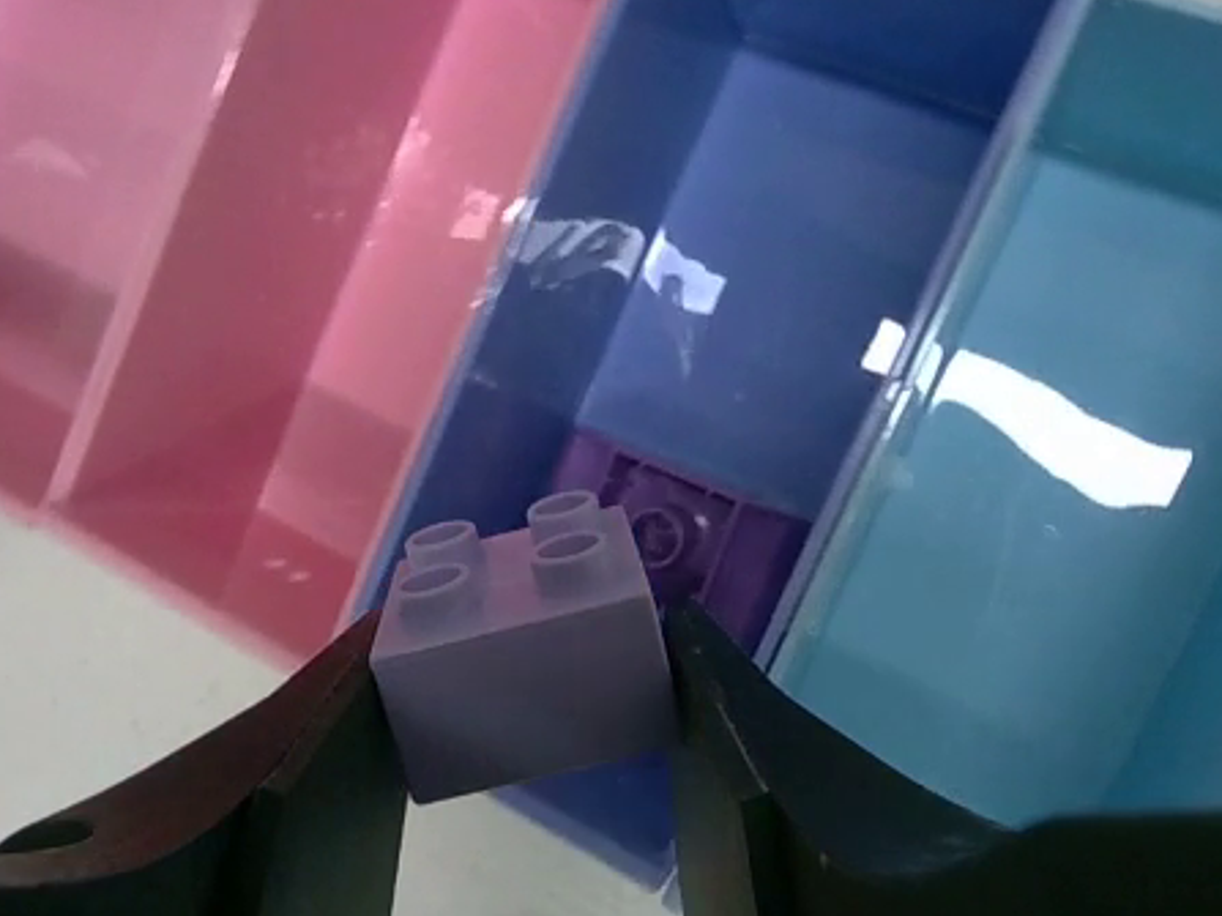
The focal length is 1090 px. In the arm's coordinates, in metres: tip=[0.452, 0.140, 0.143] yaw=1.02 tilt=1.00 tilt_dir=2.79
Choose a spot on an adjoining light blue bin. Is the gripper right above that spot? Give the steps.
Adjoining light blue bin: at (1135, 493)
Where the gripper would land: (541, 625)
Gap right in the picture ≈ 0.096 m
Gap up in the picture ≈ 0.024 m
Picture right, in the arm's axes = (cos(yaw), sin(yaw)) = (cos(1.02), sin(1.02)) = (0.523, 0.852)
Picture up, in the arm's axes = (-sin(yaw), cos(yaw)) = (-0.852, 0.523)
Move = gap right × picture right + gap up × picture up = 0.096 × (0.523, 0.852) + 0.024 × (-0.852, 0.523) = (0.030, 0.094) m
Target = tip + move = (0.452, 0.140) + (0.030, 0.094) = (0.482, 0.234) m
Length of the move = √(0.030² + 0.094²) = 0.099 m
Lined up (within 0.02 m)? 0.099 ≥ 0.02, so no
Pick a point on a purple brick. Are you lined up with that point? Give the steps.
Purple brick: at (523, 668)
Where the gripper would land: (541, 625)
Gap right in the picture ≈ 0.009 m
Gap up in the picture ≈ -0.004 m
Picture right, in the arm's axes = (cos(yaw), sin(yaw)) = (cos(1.02), sin(1.02)) = (0.523, 0.852)
Picture up, in the arm's axes = (-sin(yaw), cos(yaw)) = (-0.852, 0.523)
Move = gap right × picture right + gap up × picture up = 0.009 × (0.523, 0.852) + (-0.004) × (-0.852, 0.523) = (0.008, 0.006) m
Target = tip + move = (0.452, 0.140) + (0.008, 0.006) = (0.460, 0.146) m
Length of the move = √(0.008² + 0.006²) = 0.010 m
Lined up (within 0.02 m)? 0.010 < 0.02, so yes
